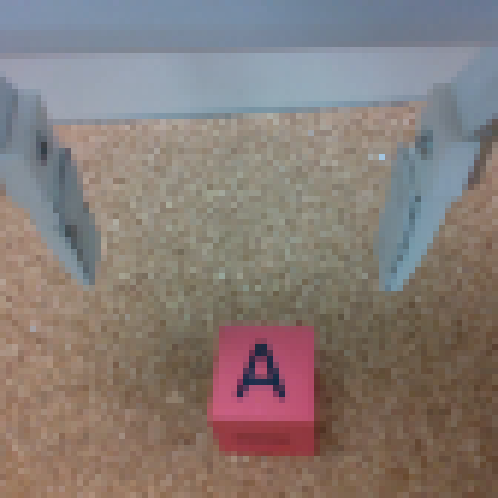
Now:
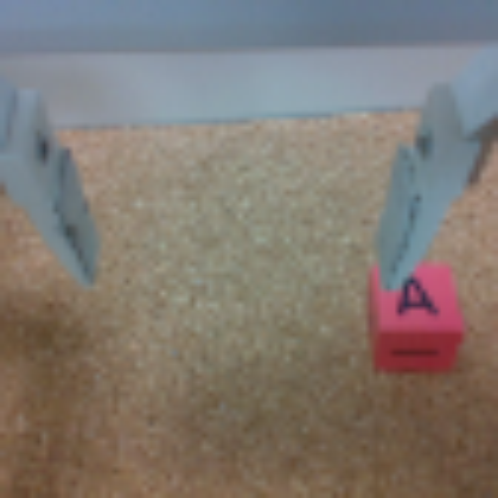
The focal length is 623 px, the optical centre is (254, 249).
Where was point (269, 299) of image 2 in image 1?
[119, 353]
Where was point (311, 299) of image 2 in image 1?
[168, 355]
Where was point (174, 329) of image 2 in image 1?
out of view
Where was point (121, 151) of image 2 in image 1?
out of view
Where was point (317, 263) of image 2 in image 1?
[184, 308]
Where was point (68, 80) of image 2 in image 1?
out of view
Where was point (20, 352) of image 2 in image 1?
out of view
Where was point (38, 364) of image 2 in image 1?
out of view
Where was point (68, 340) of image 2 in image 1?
out of view
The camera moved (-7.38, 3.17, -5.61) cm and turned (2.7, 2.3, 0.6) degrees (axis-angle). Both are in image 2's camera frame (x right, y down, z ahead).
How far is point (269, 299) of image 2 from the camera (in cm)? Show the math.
Same point in image 1: (119, 353)
Lens distortion: small
With the camera's turn undone = (119, 353) rotated by (-2.7, -2.3, -0.6) degrees = (92, 386)
Disparity in x = 92 - 269 = -177 px
Pixels from centre = 92 - 254 = -162 px
Depth = (focal length · move right - pixels from centre · move ahead) / disparity = (623 · (-7.38) - (-162) · (-5.61)) / (-177) = (-4597.74 - 908.82) / (-177) = -5506.56 / (-177) = 31.1 cm
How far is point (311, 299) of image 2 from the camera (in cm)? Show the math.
Same point in image 1: (168, 355)
Lens distortion: small
With the camera's turn undone = (168, 355) rotated by (-2.7, -2.3, -0.6) degrees = (143, 387)
Disparity in x = 143 - 311 = -168 px
Pixels from centre = 143 - 254 = -111 px
Depth = (focal length · move right - pixels from centre · move ahead) / disparity = (623 · (-7.38) - (-111) · (-5.61)) / (-168) = (-4597.74 - 622.71) / (-168) = -5220.45 / (-168) = 31.1 cm
